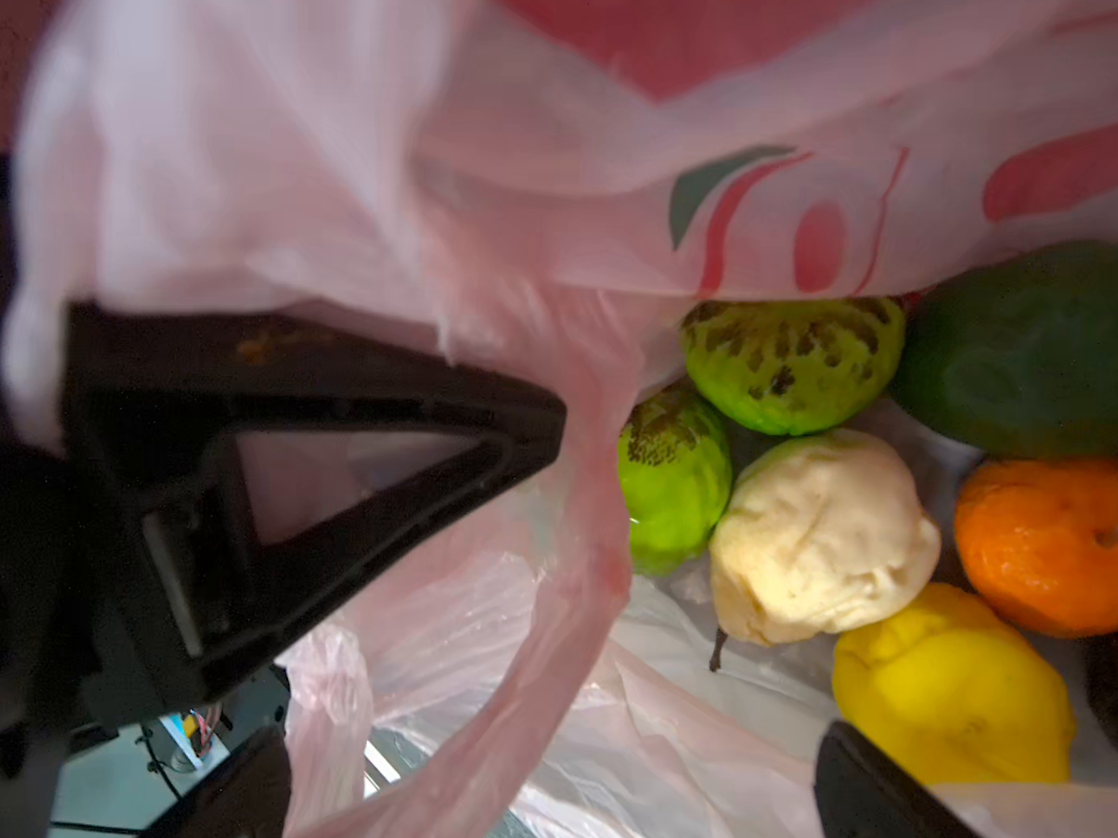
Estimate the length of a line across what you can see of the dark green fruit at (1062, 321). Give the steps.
Physical span ≈ 5.9 cm
Edge pixels: (1059, 245), (1068, 455)
Span in the image = √((1068 - 1059)² + (455 - 245)²) = 210 px
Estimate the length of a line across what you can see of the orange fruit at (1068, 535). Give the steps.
Physical span ≈ 5.3 cm
Edge pixels: (1066, 460), (1072, 636)
Span in the image = √((1072 - 1066)² + (636 - 460)²) = 176 px
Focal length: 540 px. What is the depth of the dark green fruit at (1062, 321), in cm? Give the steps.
Depth = focal length × physical span / span in the image = 540 × 5.9 / 210 = 15.2 cm
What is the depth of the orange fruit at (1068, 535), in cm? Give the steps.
Depth = focal length × physical span / span in the image = 540 × 5.3 / 176 = 16.3 cm
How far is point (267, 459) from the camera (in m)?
0.090
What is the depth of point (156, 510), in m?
0.070
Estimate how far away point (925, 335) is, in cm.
18.0
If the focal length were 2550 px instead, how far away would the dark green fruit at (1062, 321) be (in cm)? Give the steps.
Depth = focal length × physical span / span in the image = 2550 × 5.9 / 210 = 71.6 cm
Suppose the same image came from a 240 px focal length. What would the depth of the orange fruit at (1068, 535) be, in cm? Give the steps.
Depth = focal length × physical span / span in the image = 240 × 5.3 / 176 = 7.2 cm
